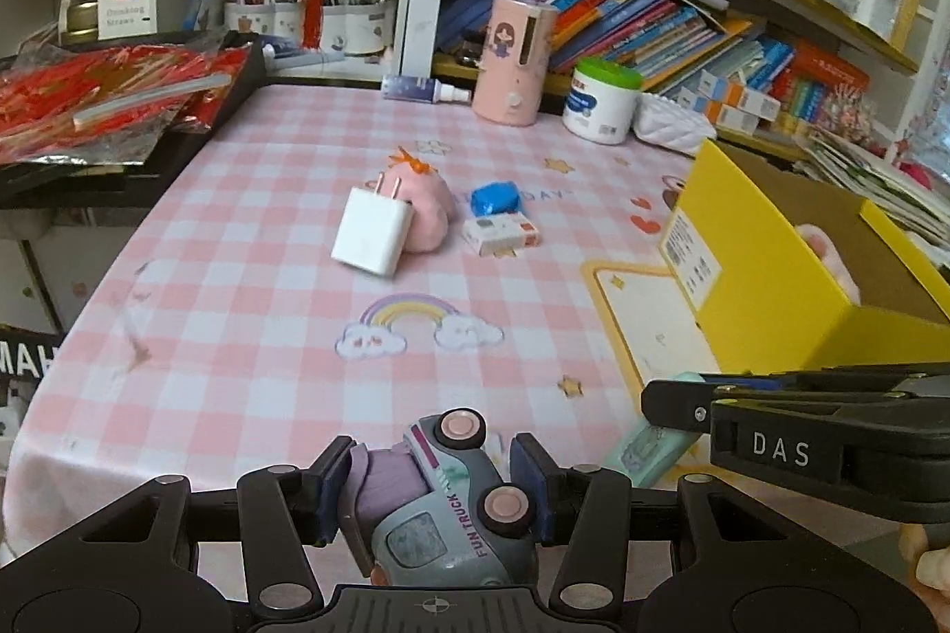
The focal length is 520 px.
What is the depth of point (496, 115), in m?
0.61
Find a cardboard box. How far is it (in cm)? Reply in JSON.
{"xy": [724, 91], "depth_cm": 68.1}
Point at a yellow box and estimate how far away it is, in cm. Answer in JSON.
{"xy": [766, 305], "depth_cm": 28.8}
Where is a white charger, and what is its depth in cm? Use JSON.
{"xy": [373, 227], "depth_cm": 33.4}
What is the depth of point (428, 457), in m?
0.12
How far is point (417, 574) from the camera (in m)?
0.10
